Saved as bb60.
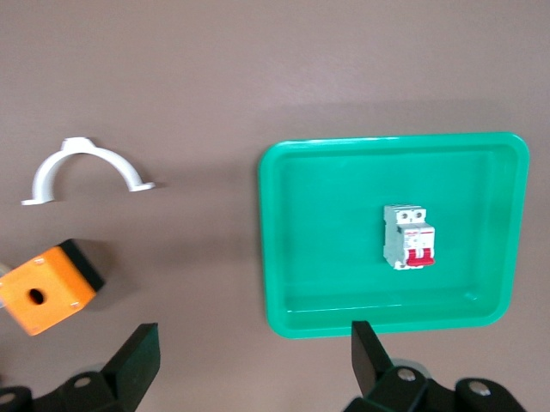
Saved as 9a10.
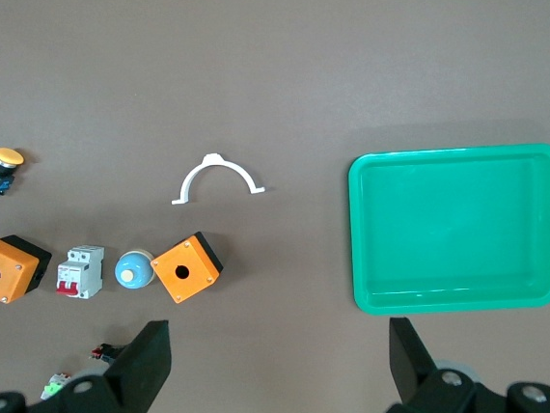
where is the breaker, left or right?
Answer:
left
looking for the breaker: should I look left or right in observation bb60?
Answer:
right
